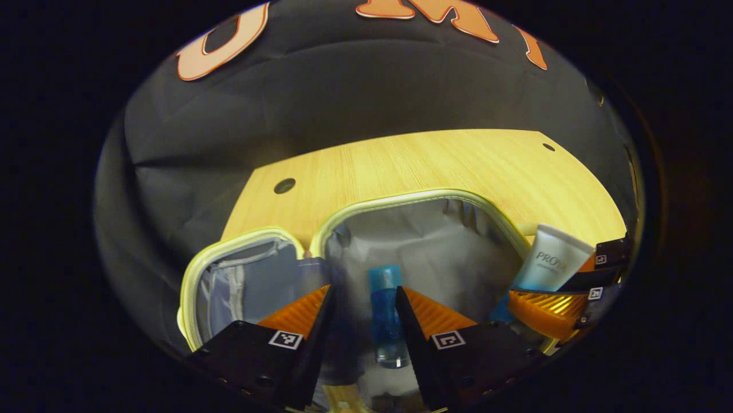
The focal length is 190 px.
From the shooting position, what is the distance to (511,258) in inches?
5.93

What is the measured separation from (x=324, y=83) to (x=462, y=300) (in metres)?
0.479

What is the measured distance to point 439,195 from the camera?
20.7cm

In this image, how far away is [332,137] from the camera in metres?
0.432

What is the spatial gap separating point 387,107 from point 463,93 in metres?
0.220

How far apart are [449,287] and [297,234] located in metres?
0.250

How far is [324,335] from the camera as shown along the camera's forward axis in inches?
3.15

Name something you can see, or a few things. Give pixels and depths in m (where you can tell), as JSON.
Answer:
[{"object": "lid", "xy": [240, 275], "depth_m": 0.200}, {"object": "suitcase", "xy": [401, 198], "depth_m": 0.216}, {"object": "blue bottle", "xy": [386, 315]}]

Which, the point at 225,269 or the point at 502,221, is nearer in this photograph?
the point at 502,221

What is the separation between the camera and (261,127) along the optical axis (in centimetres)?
34.8

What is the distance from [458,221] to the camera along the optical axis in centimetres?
21.5

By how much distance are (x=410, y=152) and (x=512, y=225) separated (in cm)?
32.7

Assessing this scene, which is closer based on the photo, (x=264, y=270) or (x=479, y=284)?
(x=479, y=284)

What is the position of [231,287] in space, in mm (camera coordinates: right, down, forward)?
(-193, 125, 186)

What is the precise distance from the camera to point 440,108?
38.3cm

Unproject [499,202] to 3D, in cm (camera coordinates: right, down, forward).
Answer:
(25.3, -1.7, 28.3)

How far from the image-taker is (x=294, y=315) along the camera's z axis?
0.289ft

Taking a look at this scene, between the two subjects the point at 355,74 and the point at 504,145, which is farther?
the point at 504,145
